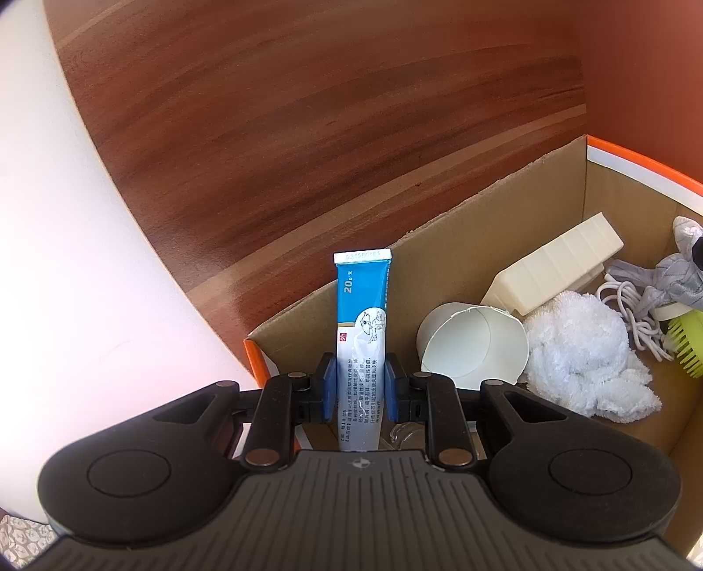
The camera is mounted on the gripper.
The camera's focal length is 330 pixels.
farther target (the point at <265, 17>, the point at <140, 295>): The point at <140, 295>.
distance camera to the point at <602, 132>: 219 millimetres.
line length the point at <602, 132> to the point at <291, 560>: 357 millimetres.
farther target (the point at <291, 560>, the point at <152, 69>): The point at <152, 69>.
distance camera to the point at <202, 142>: 150 millimetres.
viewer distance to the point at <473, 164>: 231 millimetres.
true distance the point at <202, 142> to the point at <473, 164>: 194 millimetres.
